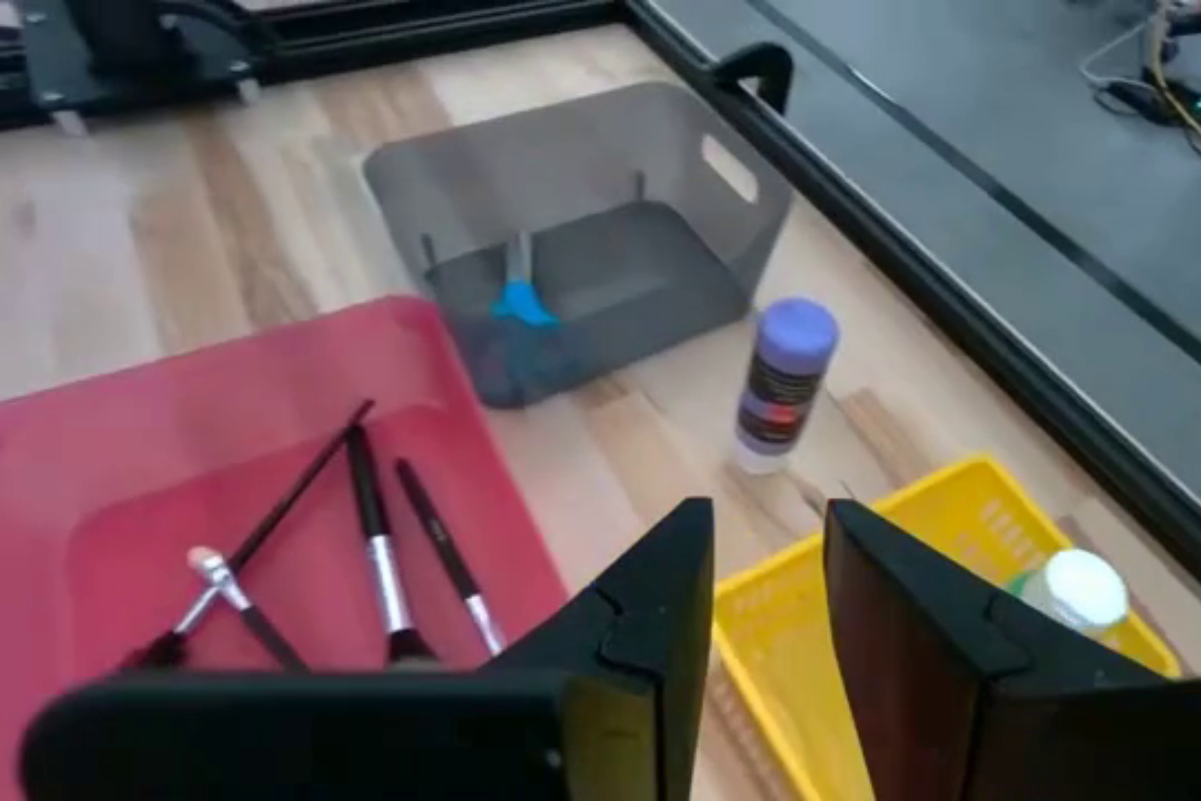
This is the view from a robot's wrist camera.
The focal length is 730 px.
Q1. Moving the purple bottle at [783, 383] away from the photo's centre by pulling: which side is the puller on, left or right?
A1. right

Q2. Hit the purple bottle at [783, 383] sideways toward the farthest side edge of the frame. Which way is that, left or right?
A2. left

